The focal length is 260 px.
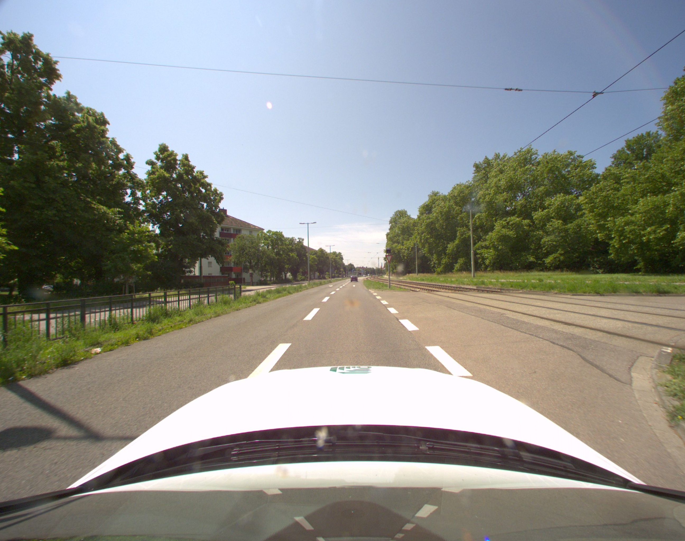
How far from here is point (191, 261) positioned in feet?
112

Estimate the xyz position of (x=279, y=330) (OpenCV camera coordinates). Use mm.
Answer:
(-1853, 1671, 6996)

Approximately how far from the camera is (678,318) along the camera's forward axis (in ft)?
20.7

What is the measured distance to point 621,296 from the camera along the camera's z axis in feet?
37.4

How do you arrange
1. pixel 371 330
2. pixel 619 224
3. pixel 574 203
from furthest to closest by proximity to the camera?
pixel 574 203 → pixel 619 224 → pixel 371 330

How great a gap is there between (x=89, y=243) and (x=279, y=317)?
19740 mm

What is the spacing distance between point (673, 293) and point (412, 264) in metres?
68.0

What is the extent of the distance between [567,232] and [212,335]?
49.1 m

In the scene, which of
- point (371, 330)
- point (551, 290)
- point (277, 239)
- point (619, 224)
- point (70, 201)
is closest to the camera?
point (371, 330)

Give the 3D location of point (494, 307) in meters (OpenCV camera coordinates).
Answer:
(5.45, 1.42, 9.49)

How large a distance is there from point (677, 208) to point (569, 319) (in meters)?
28.5

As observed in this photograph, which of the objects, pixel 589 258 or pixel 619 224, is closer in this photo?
pixel 619 224

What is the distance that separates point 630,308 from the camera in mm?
8123

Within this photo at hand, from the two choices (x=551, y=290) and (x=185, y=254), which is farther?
(x=185, y=254)

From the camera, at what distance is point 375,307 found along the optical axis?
38.6ft

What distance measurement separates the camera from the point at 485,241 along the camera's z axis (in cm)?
5177

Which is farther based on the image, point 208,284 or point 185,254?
point 208,284

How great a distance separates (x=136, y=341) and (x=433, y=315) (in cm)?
827

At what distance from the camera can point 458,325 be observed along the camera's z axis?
22.1ft

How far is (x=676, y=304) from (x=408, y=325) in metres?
9.56

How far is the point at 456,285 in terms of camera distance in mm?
25535

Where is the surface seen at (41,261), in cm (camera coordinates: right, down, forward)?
(-2083, -47, 1744)

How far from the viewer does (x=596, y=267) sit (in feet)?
131
